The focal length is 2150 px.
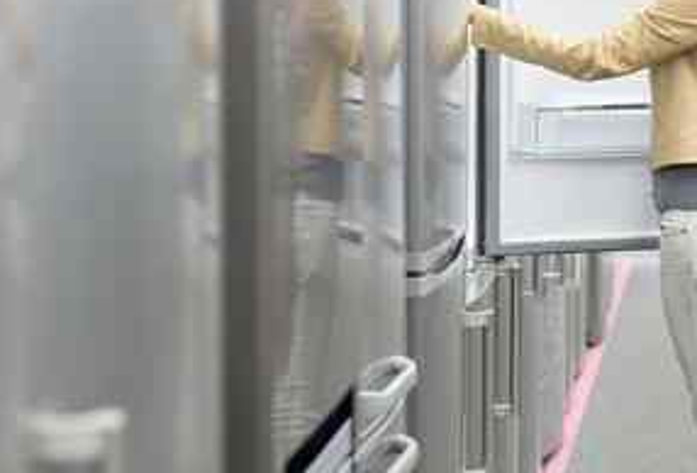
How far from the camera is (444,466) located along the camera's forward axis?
3.57 metres

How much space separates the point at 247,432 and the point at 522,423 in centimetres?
363

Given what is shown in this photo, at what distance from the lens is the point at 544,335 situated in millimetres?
5869

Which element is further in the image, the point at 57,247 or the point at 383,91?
the point at 383,91

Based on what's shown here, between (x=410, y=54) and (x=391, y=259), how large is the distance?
549 mm

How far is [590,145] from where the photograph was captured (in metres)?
4.79

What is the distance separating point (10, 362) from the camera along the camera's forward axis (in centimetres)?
135

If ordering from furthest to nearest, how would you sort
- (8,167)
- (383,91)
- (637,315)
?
1. (637,315)
2. (383,91)
3. (8,167)

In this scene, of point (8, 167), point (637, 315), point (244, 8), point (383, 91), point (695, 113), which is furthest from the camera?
point (637, 315)

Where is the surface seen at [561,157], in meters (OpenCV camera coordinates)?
(0.47, -0.17, 4.73)

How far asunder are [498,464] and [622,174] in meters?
0.75

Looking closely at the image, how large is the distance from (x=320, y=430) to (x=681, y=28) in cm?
203

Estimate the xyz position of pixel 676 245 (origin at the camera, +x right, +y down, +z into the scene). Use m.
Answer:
(0.65, 0.02, 4.23)

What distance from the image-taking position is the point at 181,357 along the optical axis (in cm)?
175

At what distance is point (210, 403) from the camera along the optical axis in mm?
1846

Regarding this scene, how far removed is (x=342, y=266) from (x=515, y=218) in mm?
2346

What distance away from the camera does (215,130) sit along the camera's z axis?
1.81m

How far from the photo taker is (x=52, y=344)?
1.43 m

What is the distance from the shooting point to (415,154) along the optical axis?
3.22m

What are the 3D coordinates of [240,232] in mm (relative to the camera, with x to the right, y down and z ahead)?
(-99, -3, 1968)

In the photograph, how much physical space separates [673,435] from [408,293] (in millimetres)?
3418

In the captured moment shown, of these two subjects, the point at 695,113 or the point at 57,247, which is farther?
the point at 695,113

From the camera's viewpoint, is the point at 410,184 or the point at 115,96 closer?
the point at 115,96
